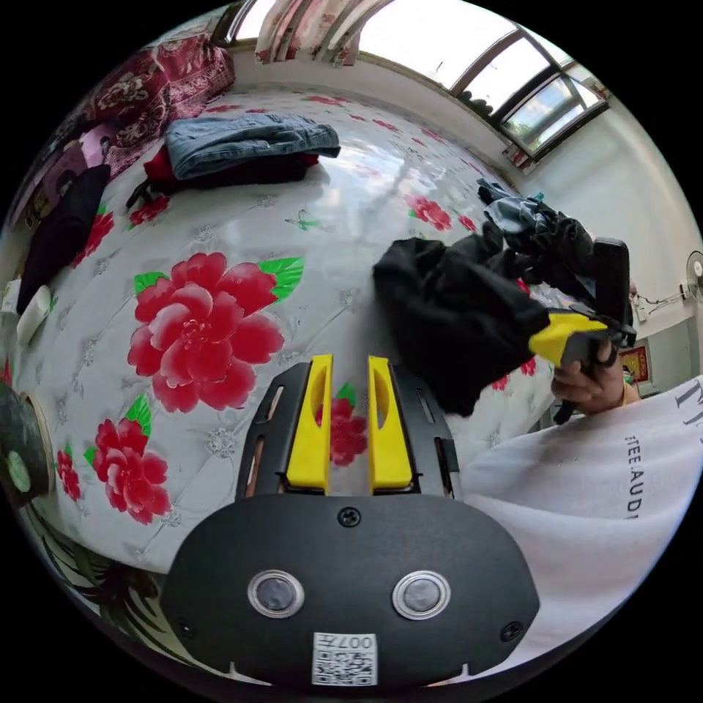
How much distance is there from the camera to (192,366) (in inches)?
7.41

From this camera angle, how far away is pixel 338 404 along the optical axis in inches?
9.37

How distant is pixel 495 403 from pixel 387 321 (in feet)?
0.863

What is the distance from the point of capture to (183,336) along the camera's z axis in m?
0.190

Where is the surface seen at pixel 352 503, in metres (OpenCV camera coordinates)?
(0.000, 0.040, 0.049)

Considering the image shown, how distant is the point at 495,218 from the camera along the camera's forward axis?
59.9 centimetres

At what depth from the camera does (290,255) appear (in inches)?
10.28

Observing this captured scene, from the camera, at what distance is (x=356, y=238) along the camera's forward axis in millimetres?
312

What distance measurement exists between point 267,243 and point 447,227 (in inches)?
17.35

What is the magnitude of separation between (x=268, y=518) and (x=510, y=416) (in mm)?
459

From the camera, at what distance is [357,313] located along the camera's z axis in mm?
276

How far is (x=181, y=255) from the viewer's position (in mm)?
203

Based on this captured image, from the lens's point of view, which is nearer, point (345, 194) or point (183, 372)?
point (183, 372)

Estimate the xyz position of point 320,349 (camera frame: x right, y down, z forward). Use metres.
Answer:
(-0.040, -0.010, 0.246)

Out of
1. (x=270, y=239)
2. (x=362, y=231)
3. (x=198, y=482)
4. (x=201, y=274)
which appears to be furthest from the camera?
(x=362, y=231)

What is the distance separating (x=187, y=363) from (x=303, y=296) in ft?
0.538

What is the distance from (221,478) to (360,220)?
1.439 feet

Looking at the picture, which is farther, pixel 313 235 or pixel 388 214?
pixel 388 214

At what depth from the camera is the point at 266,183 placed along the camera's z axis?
0.919 feet

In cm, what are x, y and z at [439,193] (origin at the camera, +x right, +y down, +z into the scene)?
(27.0, -51.3, 49.0)

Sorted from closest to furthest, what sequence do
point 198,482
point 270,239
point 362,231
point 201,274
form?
point 198,482 < point 201,274 < point 270,239 < point 362,231

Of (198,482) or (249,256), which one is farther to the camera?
(249,256)

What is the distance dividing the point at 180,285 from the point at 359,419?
0.284 meters
